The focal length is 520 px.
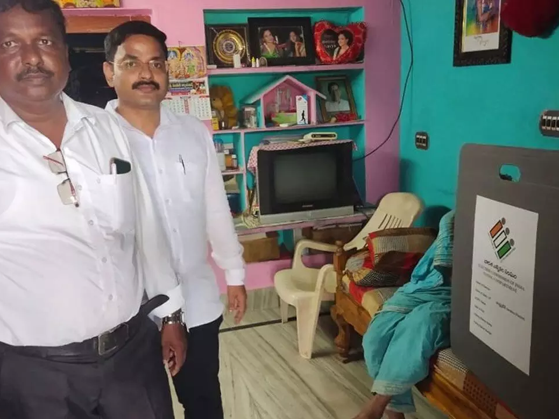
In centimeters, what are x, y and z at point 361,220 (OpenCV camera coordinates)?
(51, 7, 326)

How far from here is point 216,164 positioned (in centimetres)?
159

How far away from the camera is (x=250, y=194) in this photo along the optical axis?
3.29 meters

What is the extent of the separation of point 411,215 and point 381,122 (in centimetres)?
84

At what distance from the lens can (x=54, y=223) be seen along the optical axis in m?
1.03

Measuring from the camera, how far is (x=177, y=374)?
151 cm

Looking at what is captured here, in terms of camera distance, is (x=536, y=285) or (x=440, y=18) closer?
(x=536, y=285)

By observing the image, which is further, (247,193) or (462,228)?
(247,193)

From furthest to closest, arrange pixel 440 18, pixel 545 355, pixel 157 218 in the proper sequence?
pixel 440 18 > pixel 157 218 > pixel 545 355

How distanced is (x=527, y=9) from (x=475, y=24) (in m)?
0.48

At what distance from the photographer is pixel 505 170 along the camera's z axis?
178 cm

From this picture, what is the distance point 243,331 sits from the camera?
3066 millimetres

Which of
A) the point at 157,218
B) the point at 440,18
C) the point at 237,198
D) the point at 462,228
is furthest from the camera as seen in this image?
the point at 237,198

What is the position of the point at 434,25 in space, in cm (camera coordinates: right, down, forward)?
(88, -104, 296)

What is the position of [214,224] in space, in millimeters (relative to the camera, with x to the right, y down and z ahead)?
(-197, 45, 1592)

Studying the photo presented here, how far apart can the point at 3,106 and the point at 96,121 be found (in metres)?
0.18

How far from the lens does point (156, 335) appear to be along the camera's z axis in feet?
4.14

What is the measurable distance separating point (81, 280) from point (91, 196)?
173 mm

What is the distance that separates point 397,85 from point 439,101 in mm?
488

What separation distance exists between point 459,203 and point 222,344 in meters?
2.15

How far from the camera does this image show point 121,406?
112 centimetres

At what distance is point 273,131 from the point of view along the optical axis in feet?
11.2

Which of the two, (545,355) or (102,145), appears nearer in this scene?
(545,355)
